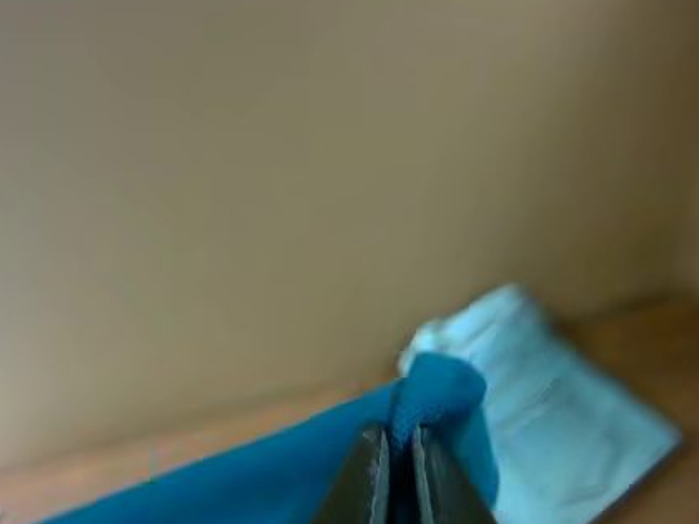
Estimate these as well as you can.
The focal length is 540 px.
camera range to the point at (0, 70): 46.1 centimetres.
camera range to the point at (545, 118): 55.0 centimetres.
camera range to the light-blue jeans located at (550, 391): 61.2 centimetres.
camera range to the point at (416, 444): 8.1 centimetres.
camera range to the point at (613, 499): 53.2 centimetres.
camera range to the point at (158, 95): 48.7 centimetres.
